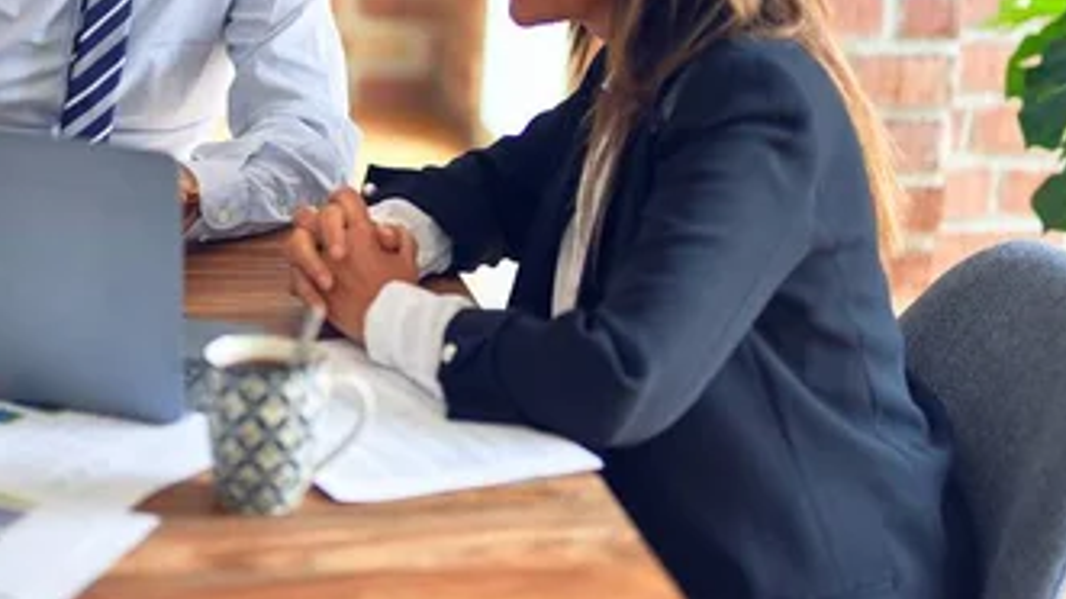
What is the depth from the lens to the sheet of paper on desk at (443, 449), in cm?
161.2
